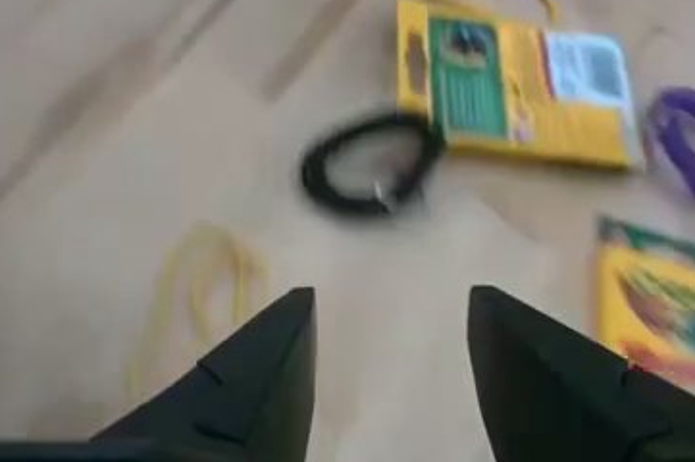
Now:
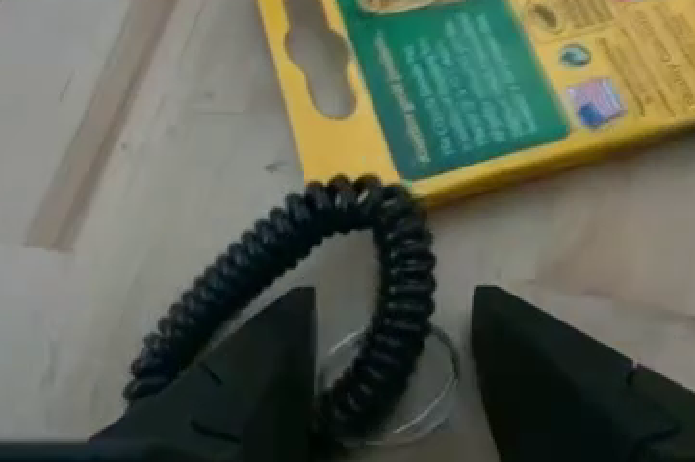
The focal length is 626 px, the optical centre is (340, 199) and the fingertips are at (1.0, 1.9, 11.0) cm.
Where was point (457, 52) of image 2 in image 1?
[474, 89]
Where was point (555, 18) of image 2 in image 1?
[519, 92]
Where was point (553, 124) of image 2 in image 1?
[504, 134]
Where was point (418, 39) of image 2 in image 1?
[459, 76]
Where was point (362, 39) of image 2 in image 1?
[435, 66]
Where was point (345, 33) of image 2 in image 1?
[429, 61]
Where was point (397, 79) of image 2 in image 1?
[445, 89]
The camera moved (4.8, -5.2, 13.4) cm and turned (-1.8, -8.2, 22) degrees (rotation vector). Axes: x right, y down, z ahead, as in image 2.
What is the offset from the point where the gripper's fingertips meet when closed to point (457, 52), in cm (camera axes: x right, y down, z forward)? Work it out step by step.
Match in image 1: (474, 89)
Lens distortion: small
With the camera's turn undone = (474, 89) rotated by (1.8, 8.2, -22) degrees = (512, 3)
Shift in x = 512 − 457 = 55 px
Pixels from centre = 512 − 340 = 172 px
Depth = (focal length × move right − pixels from centre × move ahead) / shift = (626 × 4.8 − 172 × 13.4) / 55 = (3004.8 − 2304.8) / 55 = 700 / 55 = 12.7 cm
Right of the camera = (x − centre x) × depth / focal length = (457 − 340) × 12.7 / 626 = 2.4 cm
Down from the camera = (y − centre y) × depth / focal length = (52 − 199) × 12.7 / 626 = -3.0 cm
Offset = (right, down, depth) − fingertips = (2.4, -3.0, 12.7) − (1.0, 1.9, 11.0) = (1.4, -4.9, 1.7) cm
Would closing now pinch that exact spot? no
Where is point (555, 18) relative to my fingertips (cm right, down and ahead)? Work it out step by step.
Match in image 1: (519, 92)
Lens distortion: small
With the camera's turn undone = (519, 92) rotated by (1.8, 8.2, -22) degrees = (559, -14)
Shift in y = -14 − 18 = -32 px
Pixels from centre = -14 − 199 = -213 px
Depth = (focal length × move down − pixels from centre × move ahead) / shift = (626 × (-5.2) − (-213) × 13.4) / (-32) = (-3255.2 − (-2854.2)) / (-32) = -401 / (-32) = 12.5 cm
Right of the camera = (x − centre x) × depth / focal length = (555 − 340) × 12.5 / 626 = 4.3 cm
Down from the camera = (y − centre y) × depth / focal length = (18 − 199) × 12.5 / 626 = -3.6 cm
Offset = (right, down, depth) − fingertips = (4.3, -3.6, 12.5) − (1.0, 1.9, 11.0) = (3.3, -5.5, 1.5) cm
Would closing now pinch that exact spot? no
